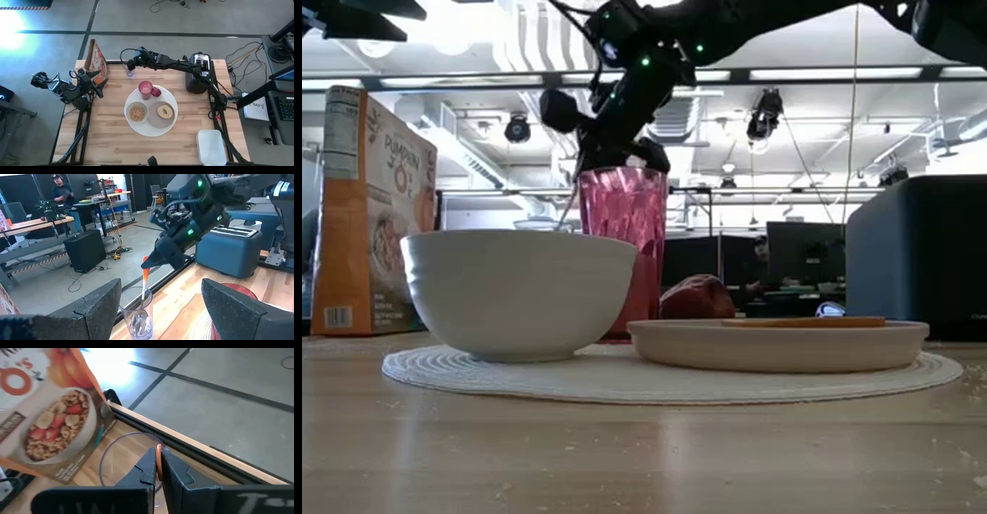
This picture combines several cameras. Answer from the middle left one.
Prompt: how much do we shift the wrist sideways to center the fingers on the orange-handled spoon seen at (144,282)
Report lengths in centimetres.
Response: Looks like 2.1 centimetres left.

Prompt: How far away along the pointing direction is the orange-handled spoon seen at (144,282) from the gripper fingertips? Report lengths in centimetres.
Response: Still 23.3 centimetres.

